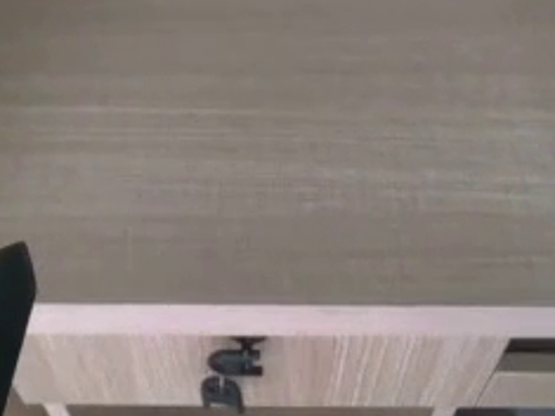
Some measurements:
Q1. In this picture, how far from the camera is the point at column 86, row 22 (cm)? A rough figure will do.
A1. 50 cm

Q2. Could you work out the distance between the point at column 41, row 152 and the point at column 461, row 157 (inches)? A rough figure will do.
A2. 9 in

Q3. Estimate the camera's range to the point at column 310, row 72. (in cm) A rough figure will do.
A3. 48 cm

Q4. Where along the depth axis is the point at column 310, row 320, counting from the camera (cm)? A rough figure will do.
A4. 38 cm

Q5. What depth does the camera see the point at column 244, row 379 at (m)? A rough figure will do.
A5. 0.45 m

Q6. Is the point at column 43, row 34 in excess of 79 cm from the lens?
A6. No

